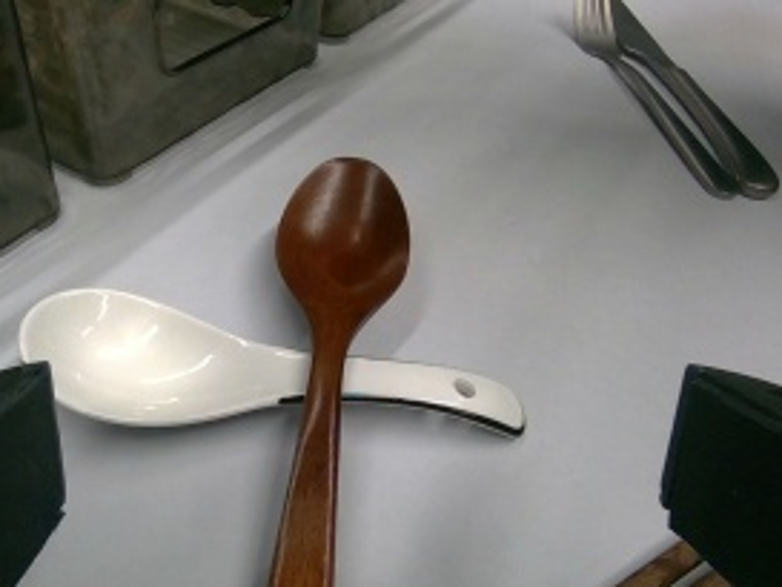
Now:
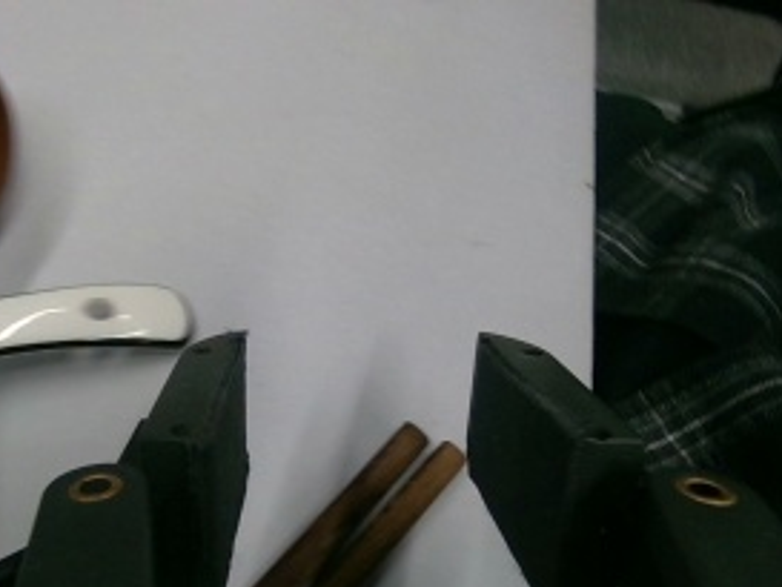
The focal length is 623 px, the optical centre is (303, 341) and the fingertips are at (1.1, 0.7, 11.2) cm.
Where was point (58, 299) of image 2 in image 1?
[439, 373]
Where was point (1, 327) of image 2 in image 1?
[398, 383]
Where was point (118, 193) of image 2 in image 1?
[465, 304]
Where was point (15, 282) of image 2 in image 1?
[387, 352]
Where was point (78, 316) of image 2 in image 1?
[451, 390]
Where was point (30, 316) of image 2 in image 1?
[418, 380]
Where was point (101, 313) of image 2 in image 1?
[467, 392]
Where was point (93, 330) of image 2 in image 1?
[460, 403]
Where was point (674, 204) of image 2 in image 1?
out of view
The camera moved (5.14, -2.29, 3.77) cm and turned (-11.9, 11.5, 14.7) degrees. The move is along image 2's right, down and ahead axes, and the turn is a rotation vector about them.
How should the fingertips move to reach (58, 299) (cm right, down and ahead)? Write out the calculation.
In image 1: (439, 373)
Lens distortion: small
Corrected for the turn = (439, 373) rotated by (11.9, -11.5, -14.7) degrees = (301, 225)
Disparity in x = 301 - 58 = 243 px
Pixels from centre = 301 - 303 = -2 px
Depth = (focal length * move right - pixels from centre * move ahead) / disparity = (623 * 5.14 - (-2) * 3.77) / 243 = (3202.22 - (-7.54)) / 243 = 3209.76 / 243 = 13.2 cm
Right of the camera = (x - centre x) * depth / focal length = (58 - 303) * 13.2 / 623 = -5.2 cm
Down from the camera = (y - centre y) * depth / focal length = (299 - 341) * 13.2 / 623 = -0.9 cm
Offset = (right, down, depth) - fingertips = (-5.2, -0.9, 13.2) - (1.1, 0.7, 11.2) = (-6.3, -1.6, 2.0) cm
Between the fingers? no
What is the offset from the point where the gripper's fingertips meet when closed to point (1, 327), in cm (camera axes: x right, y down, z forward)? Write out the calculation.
In image 1: (398, 383)
Lens distortion: small
Corrected for the turn = (398, 383) rotated by (11.9, -11.5, -14.7) degrees = (264, 245)
Disparity in x = 264 - 1 = 263 px
Pixels from centre = 264 - 303 = -39 px
Depth = (focal length * move right - pixels from centre * move ahead) / disparity = (623 * 5.14 - (-39) * 3.77) / 263 = (3202.22 - (-147.03)) / 263 = 3349.25 / 263 = 12.7 cm
Right of the camera = (x - centre x) * depth / focal length = (1 - 303) * 12.7 / 623 = -6.2 cm
Down from the camera = (y - centre y) * depth / focal length = (327 - 341) * 12.7 / 623 = -0.3 cm
Offset = (right, down, depth) - fingertips = (-6.2, -0.3, 12.7) - (1.1, 0.7, 11.2) = (-7.3, -1.0, 1.5) cm
Between the fingers? no
